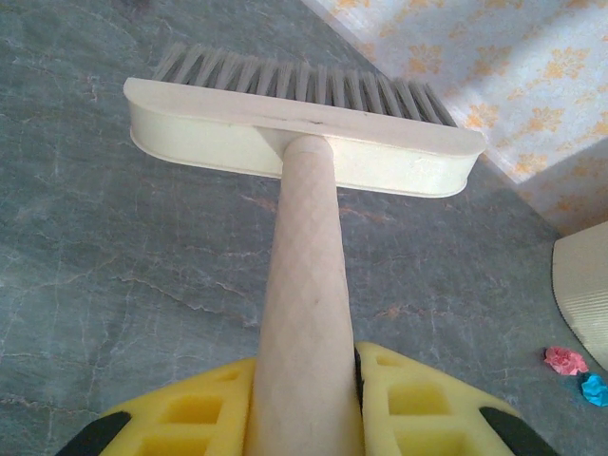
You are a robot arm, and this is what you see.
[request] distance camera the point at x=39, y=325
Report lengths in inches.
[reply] about 7.9 inches
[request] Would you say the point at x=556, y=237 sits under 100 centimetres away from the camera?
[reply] yes
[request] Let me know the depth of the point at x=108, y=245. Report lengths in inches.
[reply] about 9.3 inches
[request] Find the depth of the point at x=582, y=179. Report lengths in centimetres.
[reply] about 66.1 centimetres
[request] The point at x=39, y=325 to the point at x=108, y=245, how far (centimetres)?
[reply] about 5.8 centimetres
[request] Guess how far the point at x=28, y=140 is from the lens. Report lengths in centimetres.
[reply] about 23.0 centimetres
